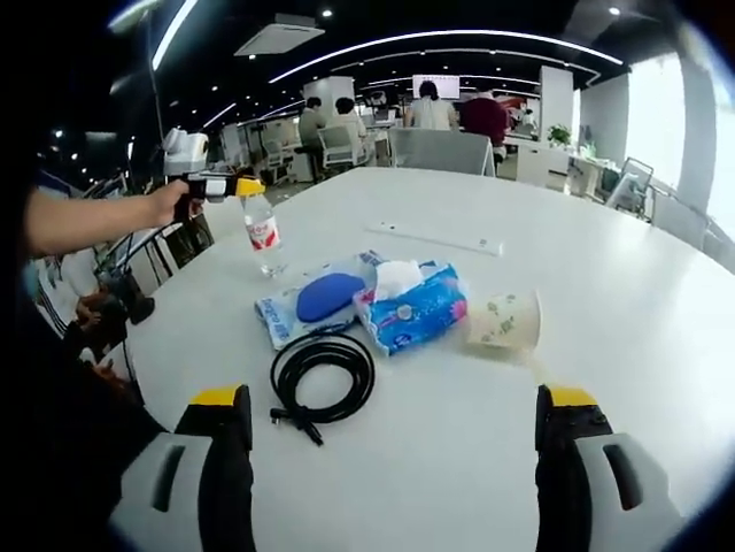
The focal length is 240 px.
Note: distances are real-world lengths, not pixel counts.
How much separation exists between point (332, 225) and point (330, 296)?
291 millimetres

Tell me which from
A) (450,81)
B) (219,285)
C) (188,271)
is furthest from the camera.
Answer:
(450,81)

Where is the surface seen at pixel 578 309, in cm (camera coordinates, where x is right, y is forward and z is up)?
(30.3, 30.0, -4.5)

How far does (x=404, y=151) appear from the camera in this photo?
1189 mm

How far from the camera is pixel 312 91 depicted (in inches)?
160.72

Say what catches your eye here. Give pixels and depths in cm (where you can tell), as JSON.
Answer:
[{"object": "coiled black cable", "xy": [323, 374]}, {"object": "table", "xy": [597, 276], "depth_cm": 35.3}]

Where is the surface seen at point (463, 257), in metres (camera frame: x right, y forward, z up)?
(0.140, 0.436, 0.045)

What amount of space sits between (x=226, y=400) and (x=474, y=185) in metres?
0.898

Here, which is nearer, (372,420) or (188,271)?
(372,420)

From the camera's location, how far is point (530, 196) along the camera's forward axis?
2.300ft

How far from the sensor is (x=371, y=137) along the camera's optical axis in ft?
11.254

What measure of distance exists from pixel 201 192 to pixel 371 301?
29.2 cm

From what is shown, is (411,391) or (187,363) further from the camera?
(187,363)

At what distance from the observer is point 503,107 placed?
1.927m

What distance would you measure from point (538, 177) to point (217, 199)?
3.130m

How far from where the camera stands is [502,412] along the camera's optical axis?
0.209 metres

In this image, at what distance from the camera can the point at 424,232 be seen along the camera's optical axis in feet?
1.703

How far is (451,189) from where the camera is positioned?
757mm
